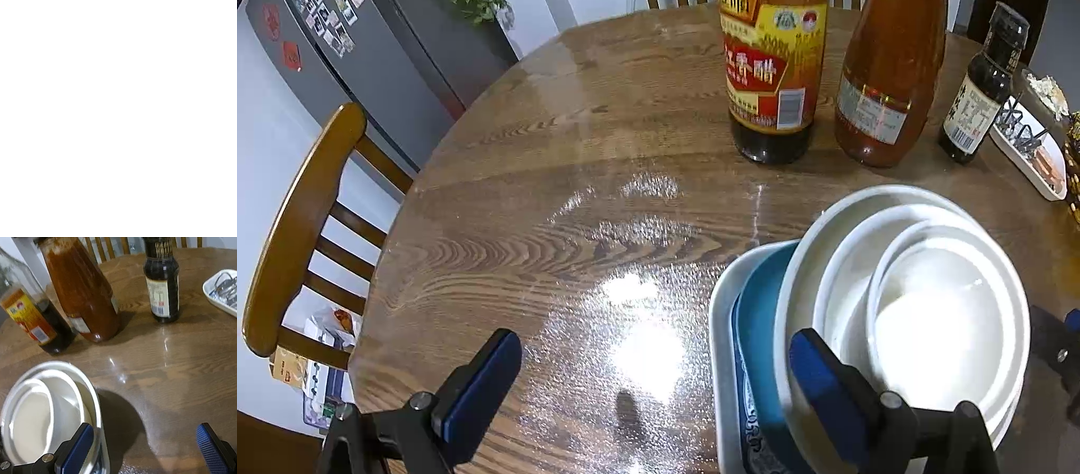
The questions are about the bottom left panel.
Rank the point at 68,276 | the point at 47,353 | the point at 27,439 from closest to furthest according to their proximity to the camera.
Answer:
the point at 27,439 → the point at 68,276 → the point at 47,353

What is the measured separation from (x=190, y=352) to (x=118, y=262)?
0.37 meters

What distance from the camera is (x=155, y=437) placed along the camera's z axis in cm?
15.8

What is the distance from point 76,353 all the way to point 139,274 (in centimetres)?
23.6

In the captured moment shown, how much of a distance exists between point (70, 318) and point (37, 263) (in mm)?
1302

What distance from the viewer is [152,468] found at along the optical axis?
141mm

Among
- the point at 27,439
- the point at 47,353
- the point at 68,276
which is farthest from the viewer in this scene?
the point at 47,353

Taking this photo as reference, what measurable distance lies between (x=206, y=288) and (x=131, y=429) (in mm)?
261

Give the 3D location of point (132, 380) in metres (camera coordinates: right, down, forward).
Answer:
(0.018, 0.032, 0.207)

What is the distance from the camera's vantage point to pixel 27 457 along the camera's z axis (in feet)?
0.39

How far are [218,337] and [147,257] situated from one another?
5.79 inches

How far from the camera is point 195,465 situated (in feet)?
0.42

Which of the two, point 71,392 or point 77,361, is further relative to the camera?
point 77,361

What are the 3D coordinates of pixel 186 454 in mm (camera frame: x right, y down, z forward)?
(69, 102, 137)

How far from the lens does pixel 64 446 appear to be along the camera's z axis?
0.274 feet

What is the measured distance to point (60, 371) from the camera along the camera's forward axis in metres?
0.15

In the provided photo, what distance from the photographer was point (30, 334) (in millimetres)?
232

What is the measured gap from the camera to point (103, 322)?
0.22 metres

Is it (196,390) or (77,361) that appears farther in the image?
(77,361)

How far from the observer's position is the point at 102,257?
3.216 feet

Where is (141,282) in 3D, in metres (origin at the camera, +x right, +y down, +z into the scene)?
(0.044, -0.161, 0.332)

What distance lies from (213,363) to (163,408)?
88mm

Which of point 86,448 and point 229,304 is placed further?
point 229,304
